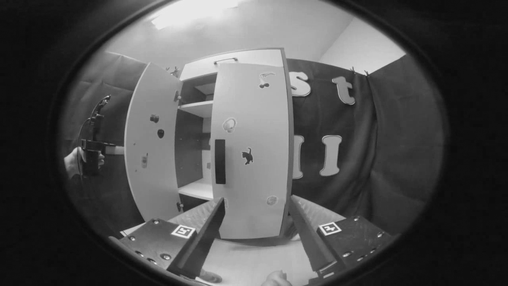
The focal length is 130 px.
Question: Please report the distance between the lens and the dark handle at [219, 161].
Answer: ~14.9 in

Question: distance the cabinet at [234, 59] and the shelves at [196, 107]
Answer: ~12.1 in

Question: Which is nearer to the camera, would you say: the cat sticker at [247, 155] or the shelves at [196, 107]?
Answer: the cat sticker

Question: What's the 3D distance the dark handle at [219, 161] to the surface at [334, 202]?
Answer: ~37.1 in

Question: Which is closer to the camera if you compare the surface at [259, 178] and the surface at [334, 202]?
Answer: the surface at [259, 178]

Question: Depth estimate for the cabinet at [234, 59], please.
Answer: ~17.7 in

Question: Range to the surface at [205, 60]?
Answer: ~18.6 in

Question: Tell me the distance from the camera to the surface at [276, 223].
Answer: ~15.6 in

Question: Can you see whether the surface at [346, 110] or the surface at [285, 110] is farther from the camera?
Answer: the surface at [346, 110]

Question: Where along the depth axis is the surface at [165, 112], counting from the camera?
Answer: ~16.0 in

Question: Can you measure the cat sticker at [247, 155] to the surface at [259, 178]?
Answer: ~3.6 in

